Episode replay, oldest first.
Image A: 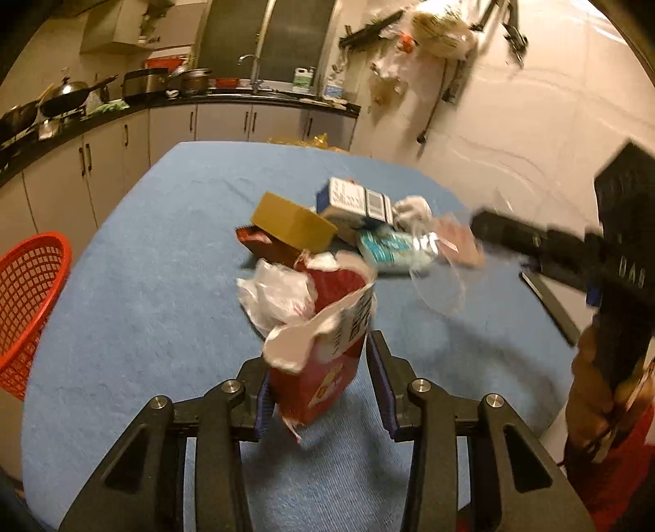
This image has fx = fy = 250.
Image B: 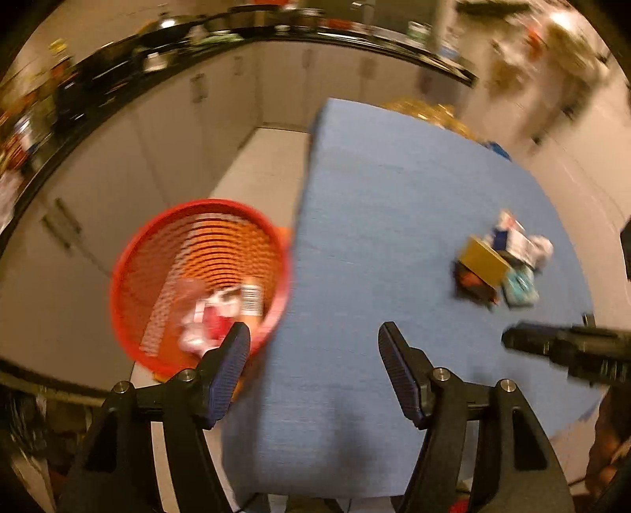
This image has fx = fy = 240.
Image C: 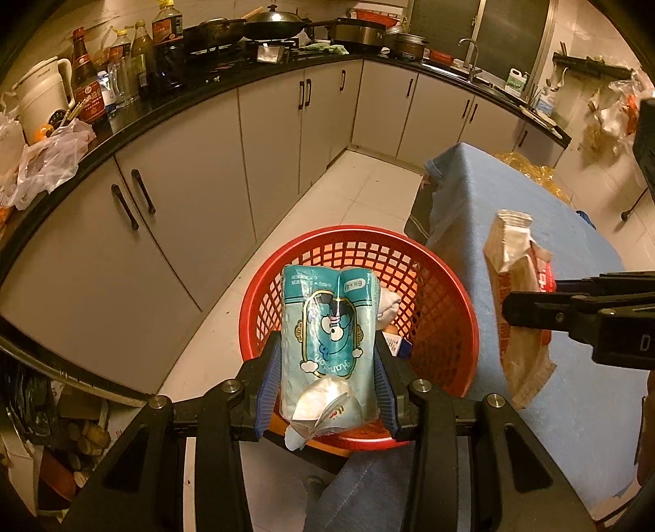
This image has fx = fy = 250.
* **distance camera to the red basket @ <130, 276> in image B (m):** 0.221
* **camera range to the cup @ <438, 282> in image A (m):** 0.254
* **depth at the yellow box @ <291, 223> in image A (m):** 0.185
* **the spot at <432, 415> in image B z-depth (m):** 0.058
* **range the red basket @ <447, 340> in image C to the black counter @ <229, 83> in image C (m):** 0.703
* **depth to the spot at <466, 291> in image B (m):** 0.245
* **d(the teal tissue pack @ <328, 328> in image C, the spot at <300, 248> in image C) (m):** 0.138
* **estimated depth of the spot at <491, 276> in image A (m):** 0.299
